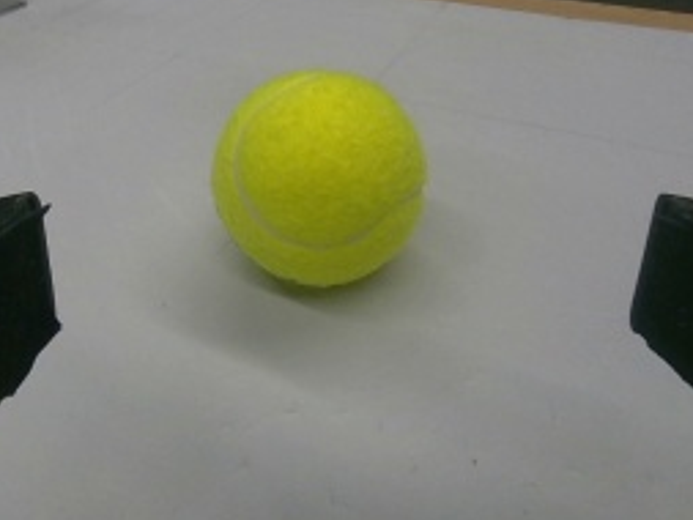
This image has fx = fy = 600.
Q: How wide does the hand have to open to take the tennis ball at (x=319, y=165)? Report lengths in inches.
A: 2.4in
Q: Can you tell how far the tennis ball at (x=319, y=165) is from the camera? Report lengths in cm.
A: 15.5cm
